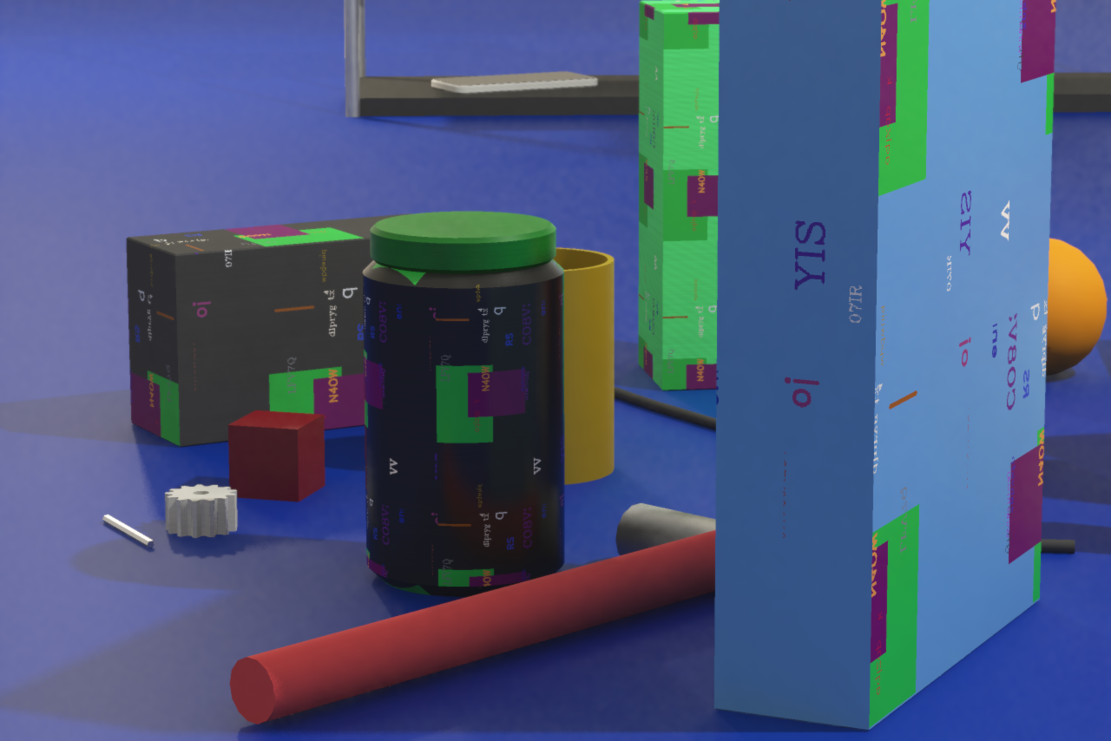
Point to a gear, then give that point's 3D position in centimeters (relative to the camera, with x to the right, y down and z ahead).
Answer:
[200, 511], at (-15.9, 6.3, 146.8)

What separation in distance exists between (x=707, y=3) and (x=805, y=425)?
2.184 ft

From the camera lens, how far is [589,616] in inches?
51.26

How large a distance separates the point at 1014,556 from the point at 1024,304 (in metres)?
0.103

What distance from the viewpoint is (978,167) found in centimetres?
124.0

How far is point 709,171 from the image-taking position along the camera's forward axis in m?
1.764

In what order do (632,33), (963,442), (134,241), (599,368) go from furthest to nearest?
(632,33)
(134,241)
(599,368)
(963,442)

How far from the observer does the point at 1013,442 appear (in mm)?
1308

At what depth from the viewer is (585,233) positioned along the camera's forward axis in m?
2.331

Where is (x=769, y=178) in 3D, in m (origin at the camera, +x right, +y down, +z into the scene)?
(0.076, -0.068, 1.162)

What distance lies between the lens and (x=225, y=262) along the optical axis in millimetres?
1643

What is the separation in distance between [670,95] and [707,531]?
43.2 centimetres

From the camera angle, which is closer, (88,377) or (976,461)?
(976,461)

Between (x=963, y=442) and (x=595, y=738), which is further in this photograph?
(x=963, y=442)

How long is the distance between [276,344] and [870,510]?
1.844ft

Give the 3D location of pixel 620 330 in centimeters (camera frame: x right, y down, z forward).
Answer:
(3.9, -2.4, 196.3)

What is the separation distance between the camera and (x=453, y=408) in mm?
1345

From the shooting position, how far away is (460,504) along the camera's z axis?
1353 millimetres
